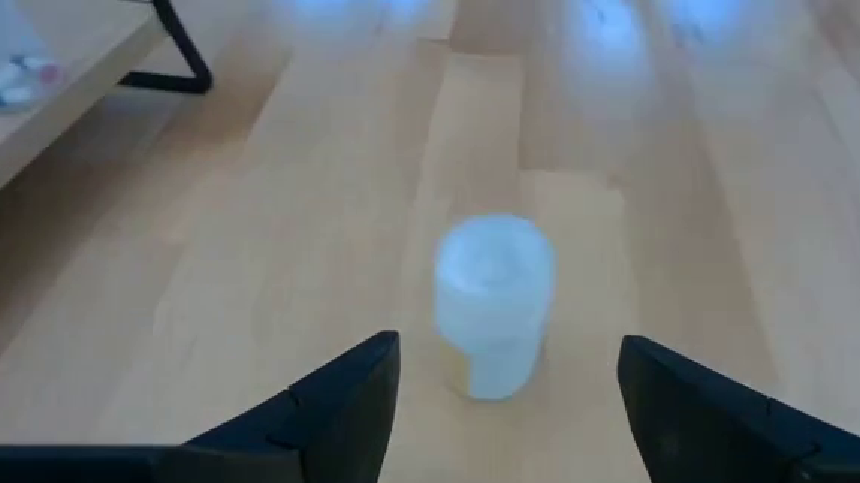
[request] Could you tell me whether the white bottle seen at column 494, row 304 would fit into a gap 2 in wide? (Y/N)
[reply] Y
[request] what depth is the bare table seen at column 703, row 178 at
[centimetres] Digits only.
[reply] 22.9
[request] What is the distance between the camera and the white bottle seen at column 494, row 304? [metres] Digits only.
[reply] 0.122
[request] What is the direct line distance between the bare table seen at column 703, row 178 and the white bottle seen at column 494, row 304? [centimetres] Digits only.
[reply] 16.0
